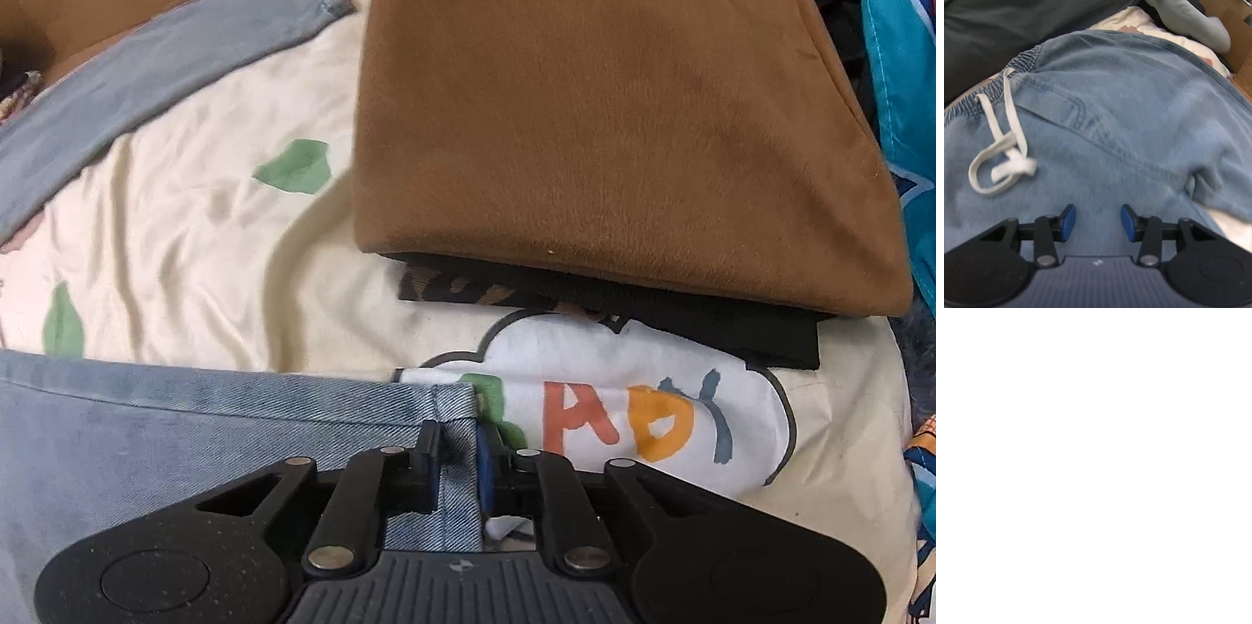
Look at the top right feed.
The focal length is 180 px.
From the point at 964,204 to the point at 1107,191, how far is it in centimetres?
14.2

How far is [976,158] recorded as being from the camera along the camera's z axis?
14.9cm

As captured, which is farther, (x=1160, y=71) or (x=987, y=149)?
(x=1160, y=71)

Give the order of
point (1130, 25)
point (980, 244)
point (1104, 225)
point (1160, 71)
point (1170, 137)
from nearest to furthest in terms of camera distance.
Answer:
1. point (980, 244)
2. point (1104, 225)
3. point (1170, 137)
4. point (1160, 71)
5. point (1130, 25)

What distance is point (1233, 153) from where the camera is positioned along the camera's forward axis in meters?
0.189

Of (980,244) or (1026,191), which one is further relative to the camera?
(1026,191)

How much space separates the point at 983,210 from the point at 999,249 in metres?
0.099

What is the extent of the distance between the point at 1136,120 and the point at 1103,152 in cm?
5.9

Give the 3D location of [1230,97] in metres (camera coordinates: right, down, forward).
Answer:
(0.251, -0.114, 0.252)

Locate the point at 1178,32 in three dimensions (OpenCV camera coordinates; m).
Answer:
(0.178, -0.280, 0.293)

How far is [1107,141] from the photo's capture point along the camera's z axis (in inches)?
6.87

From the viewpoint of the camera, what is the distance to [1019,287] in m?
0.040

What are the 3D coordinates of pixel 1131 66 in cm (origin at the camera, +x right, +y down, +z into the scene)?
(5.1, -13.5, 24.1)

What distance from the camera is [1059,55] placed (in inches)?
9.49

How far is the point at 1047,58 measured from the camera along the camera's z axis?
0.237 meters

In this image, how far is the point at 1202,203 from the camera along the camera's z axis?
156mm

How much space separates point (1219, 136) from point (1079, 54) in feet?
0.779

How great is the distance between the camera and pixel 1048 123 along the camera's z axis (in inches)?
7.13

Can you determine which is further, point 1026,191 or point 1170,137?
point 1170,137

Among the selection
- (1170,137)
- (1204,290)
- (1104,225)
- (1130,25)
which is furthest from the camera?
(1130,25)

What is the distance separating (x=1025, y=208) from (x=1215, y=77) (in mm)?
365

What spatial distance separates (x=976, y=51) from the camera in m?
0.213

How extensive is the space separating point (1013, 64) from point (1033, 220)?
0.236 meters
